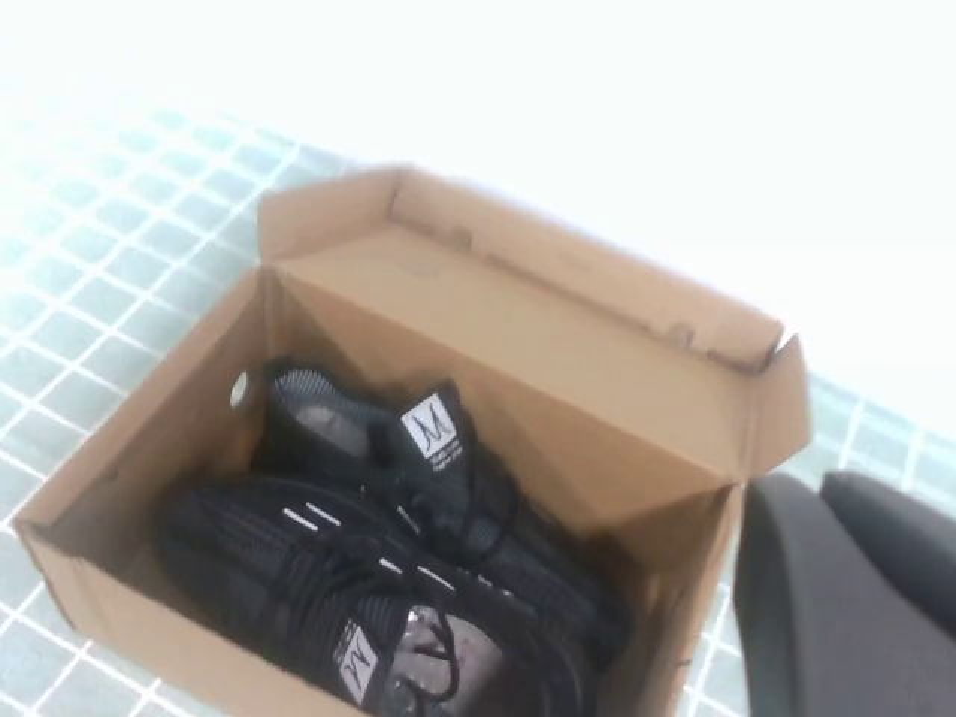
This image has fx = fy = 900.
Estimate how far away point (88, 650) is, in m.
0.547
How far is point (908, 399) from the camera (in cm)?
73.9
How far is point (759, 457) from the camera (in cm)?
53.6
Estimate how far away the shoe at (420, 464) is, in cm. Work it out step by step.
True size ≈ 23.5 cm
Edges: (266, 376), (586, 560)
Size in pixels = √((586 - 266)² + (560 - 376)²) = 369 px
Depth = focal length × true size / size in pixels = 900 × 23.5 / 369 = 57.3 cm
